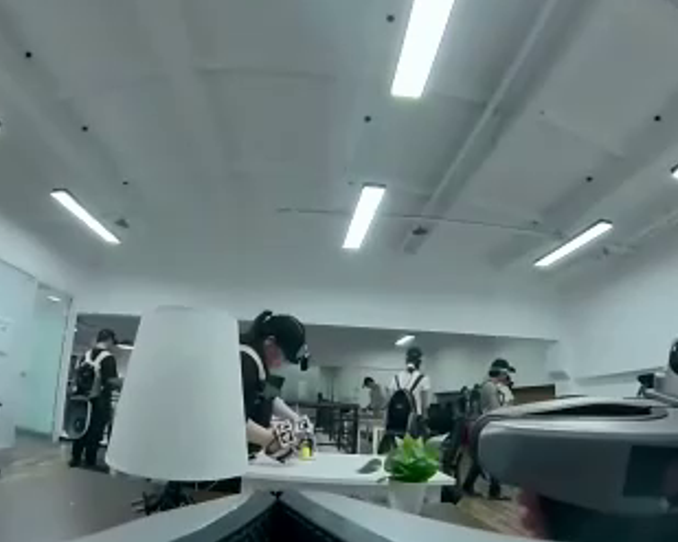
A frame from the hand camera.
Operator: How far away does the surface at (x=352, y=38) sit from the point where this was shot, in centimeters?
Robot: Roughly 244.7 cm
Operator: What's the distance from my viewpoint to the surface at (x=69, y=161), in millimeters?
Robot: Roughly 3031 mm
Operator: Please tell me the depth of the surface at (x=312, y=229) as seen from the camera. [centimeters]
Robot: Roughly 512.1 cm
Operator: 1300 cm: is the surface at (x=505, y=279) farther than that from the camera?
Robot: No
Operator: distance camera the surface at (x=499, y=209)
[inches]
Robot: Roughly 171.3 in
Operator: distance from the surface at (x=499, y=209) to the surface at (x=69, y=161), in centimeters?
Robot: Roughly 527.0 cm
